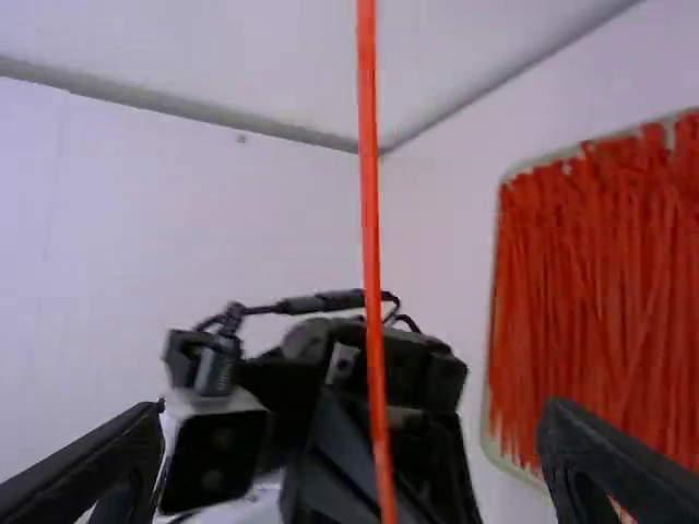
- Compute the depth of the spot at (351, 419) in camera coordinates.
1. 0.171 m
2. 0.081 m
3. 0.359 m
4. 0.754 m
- 1
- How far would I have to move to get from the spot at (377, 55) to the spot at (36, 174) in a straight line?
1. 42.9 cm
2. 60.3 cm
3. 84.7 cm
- 2
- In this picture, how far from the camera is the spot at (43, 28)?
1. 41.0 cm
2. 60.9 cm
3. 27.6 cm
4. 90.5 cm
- 2
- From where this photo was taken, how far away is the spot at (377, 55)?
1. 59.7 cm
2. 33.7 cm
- 1
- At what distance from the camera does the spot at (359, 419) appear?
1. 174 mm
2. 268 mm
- 1
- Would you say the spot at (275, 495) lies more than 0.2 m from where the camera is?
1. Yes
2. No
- 1
